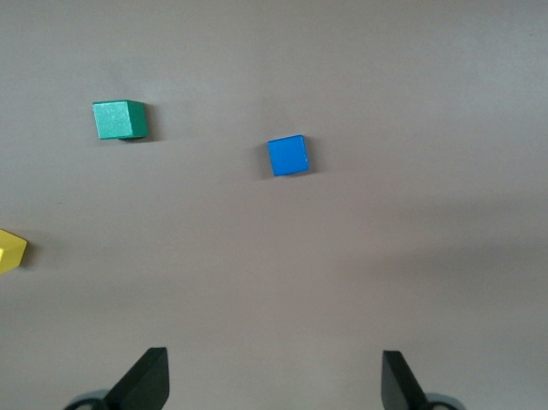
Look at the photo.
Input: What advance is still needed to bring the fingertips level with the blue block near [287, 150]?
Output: The blue block near [287, 150]: 34.1 cm.
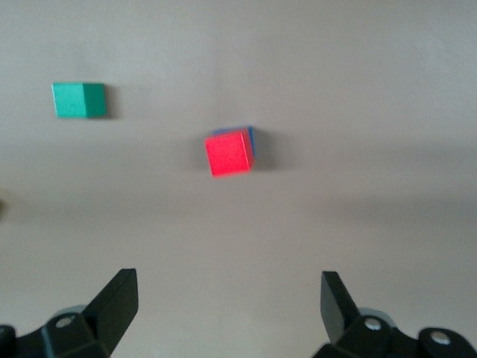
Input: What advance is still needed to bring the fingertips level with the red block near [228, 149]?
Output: The red block near [228, 149]: 23.9 cm.
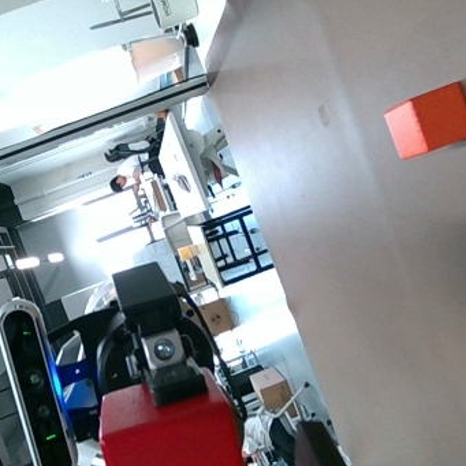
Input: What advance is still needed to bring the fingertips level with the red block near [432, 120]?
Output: The red block near [432, 120]: 30.7 cm.
